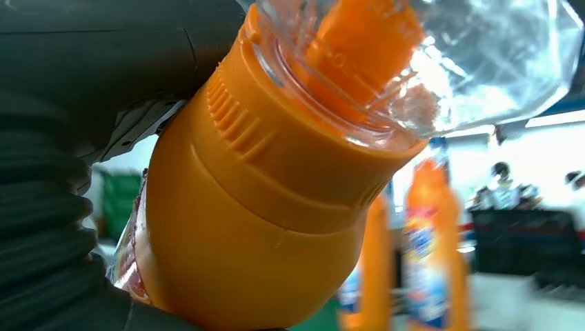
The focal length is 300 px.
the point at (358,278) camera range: 49cm
